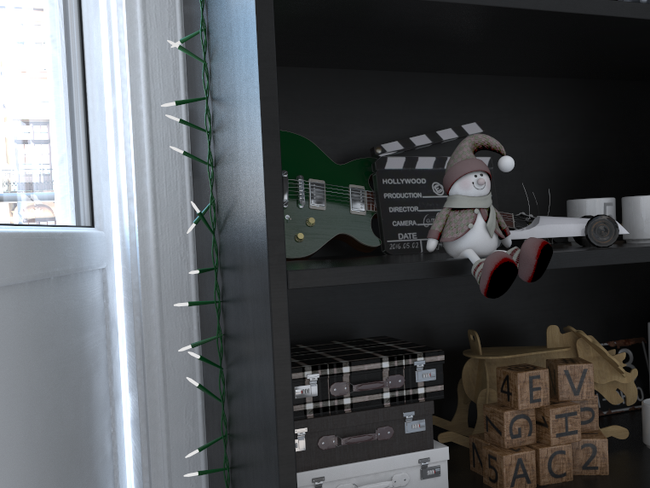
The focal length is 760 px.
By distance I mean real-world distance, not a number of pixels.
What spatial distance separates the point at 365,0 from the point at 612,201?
1.61 feet

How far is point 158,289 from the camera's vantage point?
1.07 meters

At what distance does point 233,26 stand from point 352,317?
1.63ft

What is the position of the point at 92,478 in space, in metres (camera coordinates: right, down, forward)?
(-0.32, 0.32, 1.04)

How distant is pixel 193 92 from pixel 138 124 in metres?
0.10

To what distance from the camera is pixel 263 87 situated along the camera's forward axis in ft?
2.47

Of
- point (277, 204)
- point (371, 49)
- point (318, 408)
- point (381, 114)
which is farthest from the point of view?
point (381, 114)

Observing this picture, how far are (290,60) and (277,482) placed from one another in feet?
1.94

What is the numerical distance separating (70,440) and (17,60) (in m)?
0.46

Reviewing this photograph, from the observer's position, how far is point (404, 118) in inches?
46.7

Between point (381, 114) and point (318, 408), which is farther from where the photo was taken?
point (381, 114)

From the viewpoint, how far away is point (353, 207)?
3.53ft

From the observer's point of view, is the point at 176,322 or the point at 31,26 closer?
the point at 31,26

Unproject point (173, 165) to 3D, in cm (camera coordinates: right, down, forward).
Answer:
(-22, -11, 108)

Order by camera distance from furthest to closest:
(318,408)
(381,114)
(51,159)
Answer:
(381,114), (51,159), (318,408)

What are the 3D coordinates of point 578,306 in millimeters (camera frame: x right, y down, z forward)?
(443, 110, 1314)

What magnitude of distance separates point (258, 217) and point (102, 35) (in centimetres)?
60

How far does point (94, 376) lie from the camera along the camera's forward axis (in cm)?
107

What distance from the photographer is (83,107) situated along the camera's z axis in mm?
1124

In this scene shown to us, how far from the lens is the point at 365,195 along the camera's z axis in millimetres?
1094

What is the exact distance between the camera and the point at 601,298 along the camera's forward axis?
52.5 inches

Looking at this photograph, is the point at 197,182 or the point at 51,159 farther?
the point at 197,182

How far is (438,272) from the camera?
2.71ft
